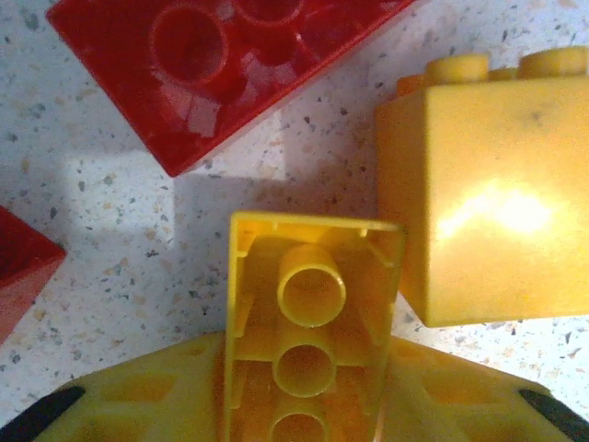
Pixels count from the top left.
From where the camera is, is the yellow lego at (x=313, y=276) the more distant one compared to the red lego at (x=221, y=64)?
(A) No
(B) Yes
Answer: (B)
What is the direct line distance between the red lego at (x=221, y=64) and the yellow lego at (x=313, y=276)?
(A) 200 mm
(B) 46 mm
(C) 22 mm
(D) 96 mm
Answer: (B)
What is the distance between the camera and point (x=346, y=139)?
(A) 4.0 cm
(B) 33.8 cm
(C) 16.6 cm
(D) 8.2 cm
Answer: (D)
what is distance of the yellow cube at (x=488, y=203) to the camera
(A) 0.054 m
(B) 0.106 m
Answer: (A)
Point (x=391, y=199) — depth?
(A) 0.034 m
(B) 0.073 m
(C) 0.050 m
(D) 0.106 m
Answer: (B)
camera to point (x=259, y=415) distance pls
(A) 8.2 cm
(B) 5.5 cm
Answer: (A)
